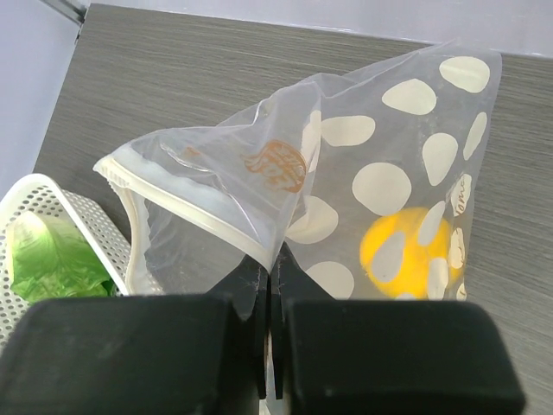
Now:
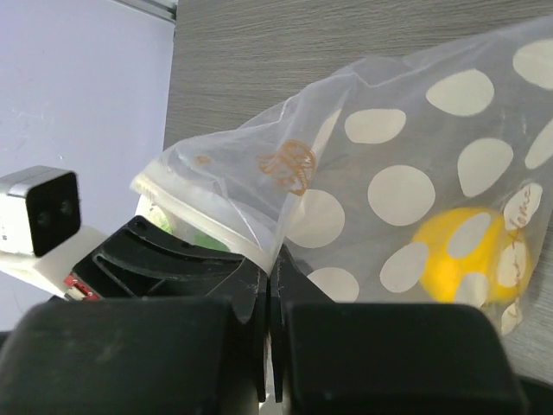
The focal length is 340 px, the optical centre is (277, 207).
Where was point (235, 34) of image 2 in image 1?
[149, 58]
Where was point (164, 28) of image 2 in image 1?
[67, 28]
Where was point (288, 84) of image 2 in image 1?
[196, 119]
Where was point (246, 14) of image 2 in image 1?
[164, 43]
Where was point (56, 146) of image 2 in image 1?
out of view
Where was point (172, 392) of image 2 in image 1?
on the gripper
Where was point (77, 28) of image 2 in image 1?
out of view
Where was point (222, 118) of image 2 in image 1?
[120, 136]
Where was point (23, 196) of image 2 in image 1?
out of view
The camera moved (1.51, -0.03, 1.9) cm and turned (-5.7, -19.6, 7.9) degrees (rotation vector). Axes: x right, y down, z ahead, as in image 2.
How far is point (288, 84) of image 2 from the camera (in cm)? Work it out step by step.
Match in image 1: (196, 119)
Lens distortion: small
With the camera's turn undone = (196, 119) rotated by (5.7, 19.6, -7.9) degrees = (299, 89)
Disparity in x = 299 - 288 = 11 px
Pixels from centre = 299 - 277 = 22 px
Depth = (focal length * move right - pixels from centre * move ahead) / disparity = (340 * 1.51 - 22 * 1.9) / 11 = (513.4 - 41.8) / 11 = 471.6 / 11 = 42.9 cm
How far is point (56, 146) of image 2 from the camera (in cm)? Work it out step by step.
Match in image 1: out of view, so can't triangulate
Depth ~ 60.1 cm
